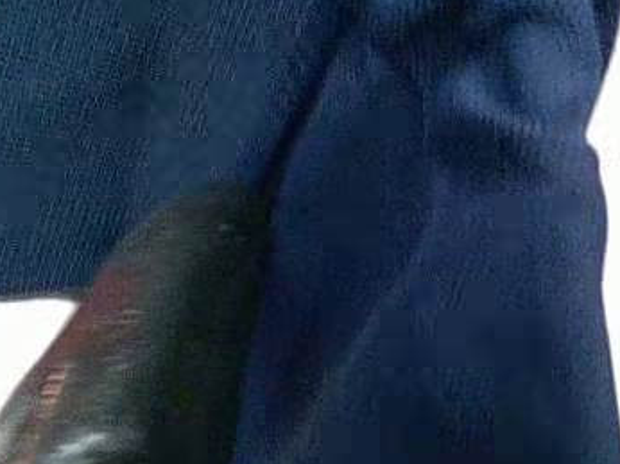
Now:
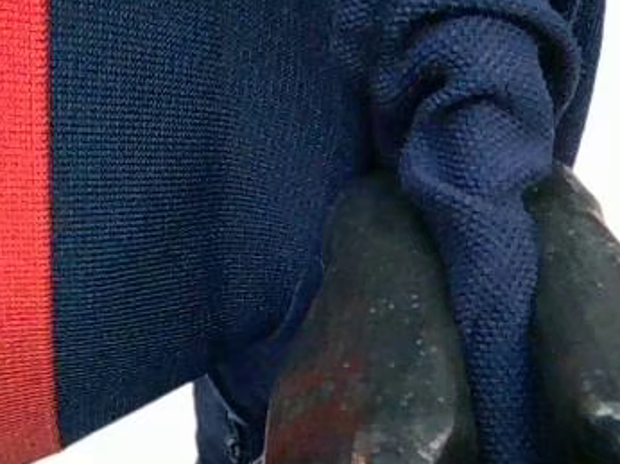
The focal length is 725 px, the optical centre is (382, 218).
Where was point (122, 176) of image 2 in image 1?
moved
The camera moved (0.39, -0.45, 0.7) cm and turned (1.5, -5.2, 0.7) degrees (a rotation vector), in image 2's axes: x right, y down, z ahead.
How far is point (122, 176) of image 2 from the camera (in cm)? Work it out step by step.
Match in image 1: it moved, so can't triangulate
Estimated depth ≈ 10.2 cm
